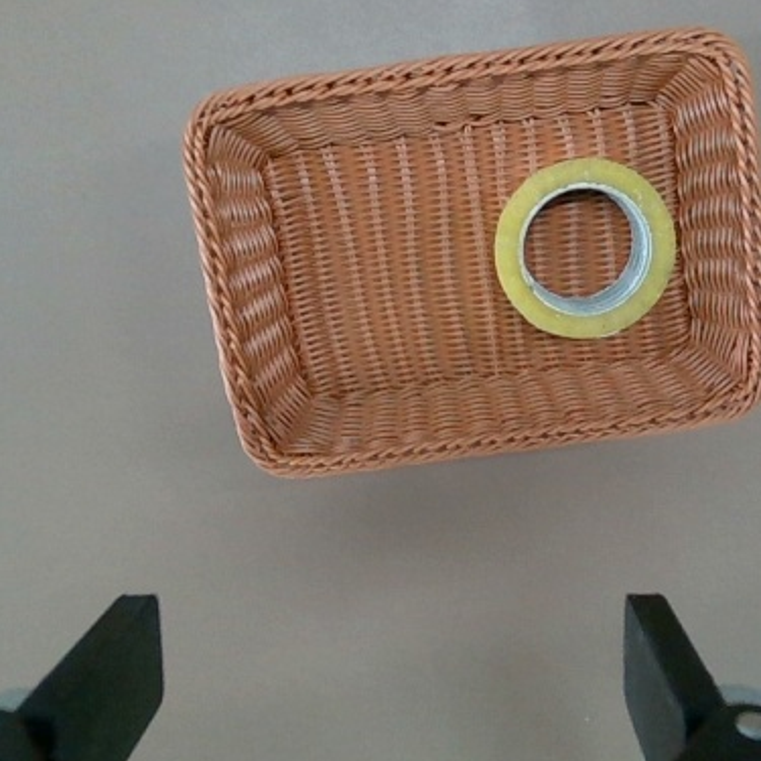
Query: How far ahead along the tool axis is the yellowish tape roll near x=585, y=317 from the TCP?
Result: approx. 33.4 centimetres
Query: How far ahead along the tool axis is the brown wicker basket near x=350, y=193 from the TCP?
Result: approx. 37.7 centimetres
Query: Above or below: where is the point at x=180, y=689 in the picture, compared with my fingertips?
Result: below
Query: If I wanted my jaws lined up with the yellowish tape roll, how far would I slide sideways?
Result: 9.8 centimetres right
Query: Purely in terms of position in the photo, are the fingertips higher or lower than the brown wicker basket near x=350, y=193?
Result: lower
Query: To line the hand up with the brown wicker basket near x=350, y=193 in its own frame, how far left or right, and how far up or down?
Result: 5.4 centimetres left / 11.1 centimetres up
